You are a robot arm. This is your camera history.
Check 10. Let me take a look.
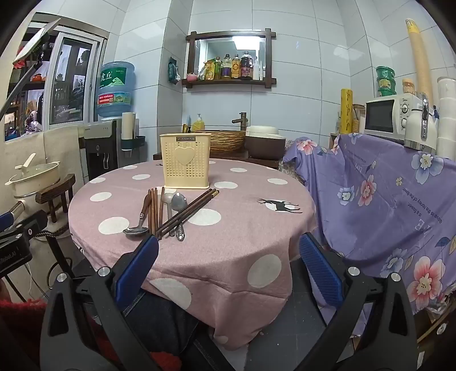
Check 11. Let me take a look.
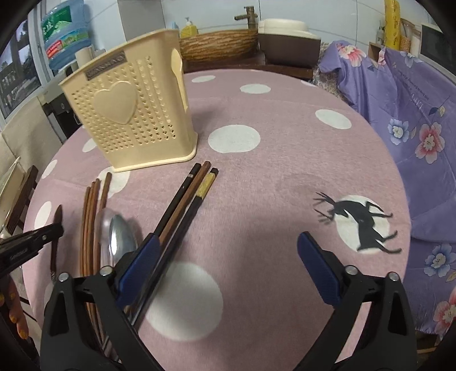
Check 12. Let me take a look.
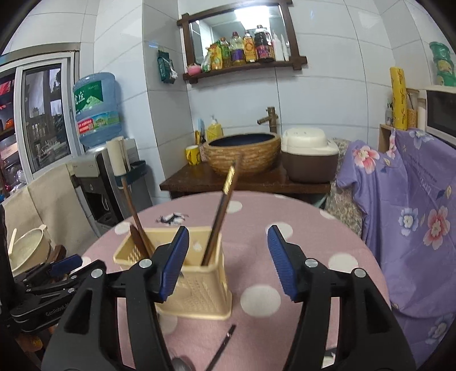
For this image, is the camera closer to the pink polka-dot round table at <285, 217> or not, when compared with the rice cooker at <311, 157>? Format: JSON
{"value": true}
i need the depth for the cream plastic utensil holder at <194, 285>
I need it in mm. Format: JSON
{"value_mm": 181}
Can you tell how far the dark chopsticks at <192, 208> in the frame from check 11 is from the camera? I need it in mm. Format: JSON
{"value_mm": 170}
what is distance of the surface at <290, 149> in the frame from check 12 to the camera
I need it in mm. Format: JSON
{"value_mm": 592}
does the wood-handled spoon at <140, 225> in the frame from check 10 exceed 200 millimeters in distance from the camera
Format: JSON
{"value": true}
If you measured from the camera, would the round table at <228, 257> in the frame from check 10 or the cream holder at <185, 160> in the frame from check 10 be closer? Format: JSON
{"value": "round table"}
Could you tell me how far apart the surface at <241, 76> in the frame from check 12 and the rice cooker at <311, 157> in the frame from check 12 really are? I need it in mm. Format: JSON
{"value_mm": 711}
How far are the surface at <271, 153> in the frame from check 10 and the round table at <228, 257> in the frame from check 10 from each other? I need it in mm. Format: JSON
{"value_mm": 787}
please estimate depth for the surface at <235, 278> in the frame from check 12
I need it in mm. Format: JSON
{"value_mm": 312}
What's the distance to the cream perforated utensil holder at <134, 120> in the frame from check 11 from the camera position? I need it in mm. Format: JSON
{"value_mm": 167}
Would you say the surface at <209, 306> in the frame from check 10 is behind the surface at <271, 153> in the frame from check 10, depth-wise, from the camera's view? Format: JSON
{"value": false}
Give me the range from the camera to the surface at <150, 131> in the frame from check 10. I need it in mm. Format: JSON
{"value_mm": 1094}
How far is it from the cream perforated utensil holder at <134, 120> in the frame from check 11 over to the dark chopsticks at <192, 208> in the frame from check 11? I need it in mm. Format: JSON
{"value_mm": 118}
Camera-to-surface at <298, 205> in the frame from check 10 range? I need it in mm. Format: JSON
{"value_mm": 411}
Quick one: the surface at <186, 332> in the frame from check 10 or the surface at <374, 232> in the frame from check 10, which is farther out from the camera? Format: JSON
{"value": "surface at <374, 232> in the frame from check 10"}
